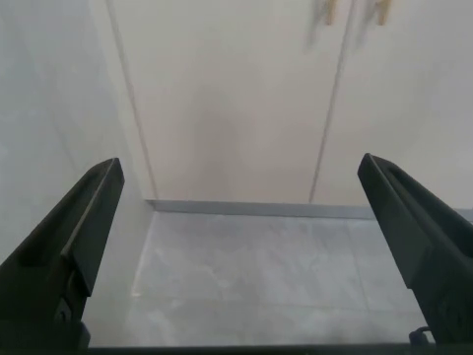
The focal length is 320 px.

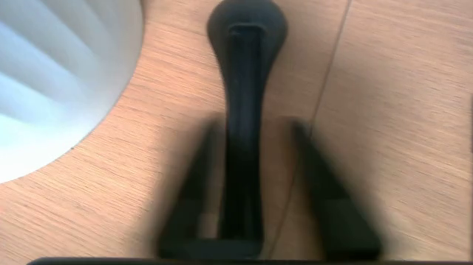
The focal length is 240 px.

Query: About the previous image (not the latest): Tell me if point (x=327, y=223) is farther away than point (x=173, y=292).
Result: Yes
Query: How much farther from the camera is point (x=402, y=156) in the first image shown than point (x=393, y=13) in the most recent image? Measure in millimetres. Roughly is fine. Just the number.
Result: 556
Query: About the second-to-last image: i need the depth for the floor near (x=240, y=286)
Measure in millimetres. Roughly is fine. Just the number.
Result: 774
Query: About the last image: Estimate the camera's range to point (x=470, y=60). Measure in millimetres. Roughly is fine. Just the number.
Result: 143
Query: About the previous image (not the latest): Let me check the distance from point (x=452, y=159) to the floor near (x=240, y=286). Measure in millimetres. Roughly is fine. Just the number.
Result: 556
